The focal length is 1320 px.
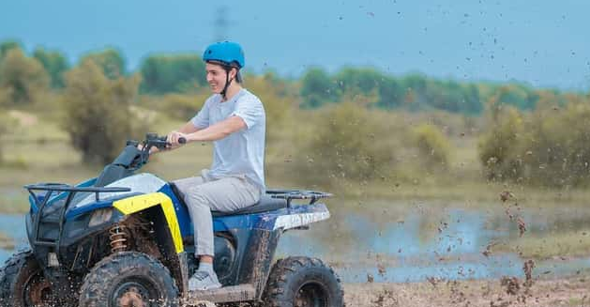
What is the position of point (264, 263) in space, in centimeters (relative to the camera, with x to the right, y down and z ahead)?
(-25, 92, 1108)

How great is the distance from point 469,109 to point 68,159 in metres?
20.9

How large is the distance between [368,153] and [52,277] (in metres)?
20.3

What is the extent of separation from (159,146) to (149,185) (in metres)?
0.32

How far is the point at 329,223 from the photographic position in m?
25.4

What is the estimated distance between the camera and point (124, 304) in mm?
10026

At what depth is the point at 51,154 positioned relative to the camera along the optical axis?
51020 millimetres

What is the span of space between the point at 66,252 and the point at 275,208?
6.35 ft

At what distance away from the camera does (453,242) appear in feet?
74.3

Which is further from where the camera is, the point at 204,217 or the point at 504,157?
the point at 504,157

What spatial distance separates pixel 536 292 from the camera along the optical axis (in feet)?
50.5

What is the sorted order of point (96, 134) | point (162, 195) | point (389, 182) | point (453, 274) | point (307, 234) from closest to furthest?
1. point (162, 195)
2. point (453, 274)
3. point (307, 234)
4. point (389, 182)
5. point (96, 134)

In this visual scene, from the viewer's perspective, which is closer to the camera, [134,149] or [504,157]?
[134,149]

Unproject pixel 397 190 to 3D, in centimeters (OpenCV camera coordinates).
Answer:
(245, 88, 3176)

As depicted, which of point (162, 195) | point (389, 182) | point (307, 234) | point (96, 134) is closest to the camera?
point (162, 195)

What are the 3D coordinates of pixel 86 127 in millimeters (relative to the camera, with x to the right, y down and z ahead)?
(-7513, -948, 47224)

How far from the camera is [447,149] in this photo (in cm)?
3486

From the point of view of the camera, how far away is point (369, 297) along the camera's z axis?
14.9 m

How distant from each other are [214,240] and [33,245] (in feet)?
5.01

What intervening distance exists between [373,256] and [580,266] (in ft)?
10.0

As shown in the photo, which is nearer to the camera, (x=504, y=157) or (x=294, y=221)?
(x=294, y=221)

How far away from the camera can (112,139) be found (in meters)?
46.6

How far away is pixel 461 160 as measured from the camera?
36.9 meters
